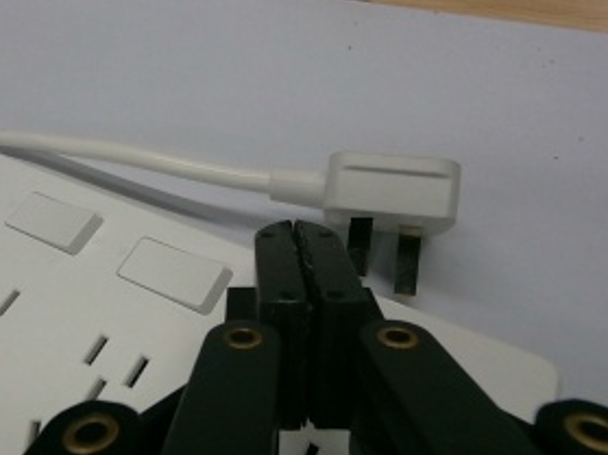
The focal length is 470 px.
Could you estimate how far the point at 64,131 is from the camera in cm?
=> approximately 19.2cm
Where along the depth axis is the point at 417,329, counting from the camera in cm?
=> approximately 7.7cm
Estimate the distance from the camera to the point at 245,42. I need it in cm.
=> approximately 22.4cm
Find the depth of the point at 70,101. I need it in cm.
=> approximately 20.4cm
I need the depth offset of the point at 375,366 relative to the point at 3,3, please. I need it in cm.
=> approximately -18.8cm
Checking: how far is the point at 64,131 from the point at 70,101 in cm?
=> approximately 2.0cm
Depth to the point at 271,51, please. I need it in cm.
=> approximately 22.0cm
